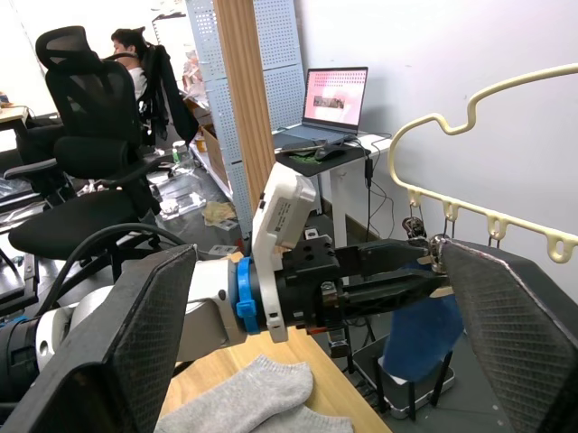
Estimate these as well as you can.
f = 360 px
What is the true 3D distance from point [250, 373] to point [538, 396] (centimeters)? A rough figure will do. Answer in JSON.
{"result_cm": 40}

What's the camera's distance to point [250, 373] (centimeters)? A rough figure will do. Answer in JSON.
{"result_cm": 42}

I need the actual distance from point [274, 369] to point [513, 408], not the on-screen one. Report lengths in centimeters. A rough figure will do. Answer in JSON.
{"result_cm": 38}

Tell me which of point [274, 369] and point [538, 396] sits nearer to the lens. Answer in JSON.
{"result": "point [538, 396]"}

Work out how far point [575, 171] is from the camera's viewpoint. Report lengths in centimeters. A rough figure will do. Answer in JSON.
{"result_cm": 83}

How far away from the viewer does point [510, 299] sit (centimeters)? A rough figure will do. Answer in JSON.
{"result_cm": 7}

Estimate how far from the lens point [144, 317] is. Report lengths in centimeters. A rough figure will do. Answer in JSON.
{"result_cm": 7}

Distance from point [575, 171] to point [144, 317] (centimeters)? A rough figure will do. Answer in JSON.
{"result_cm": 105}

